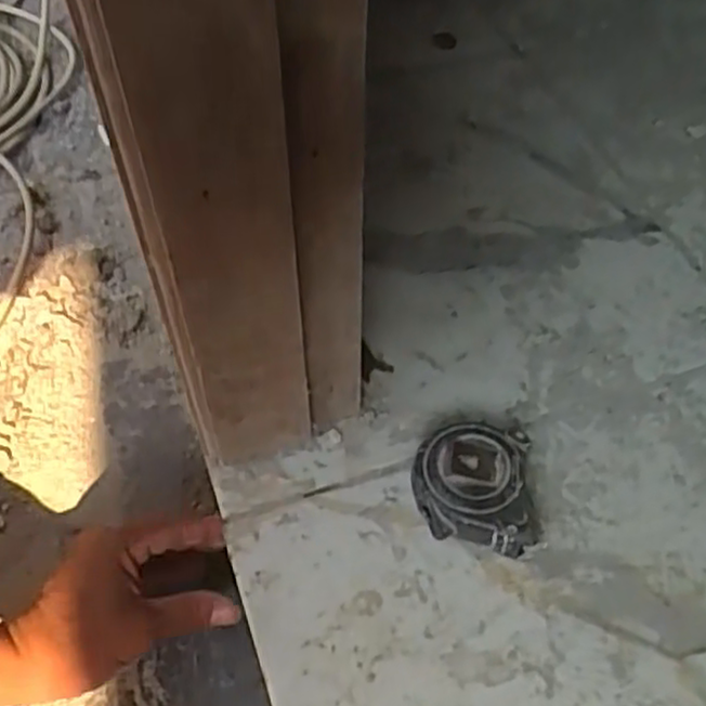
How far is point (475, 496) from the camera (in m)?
0.441
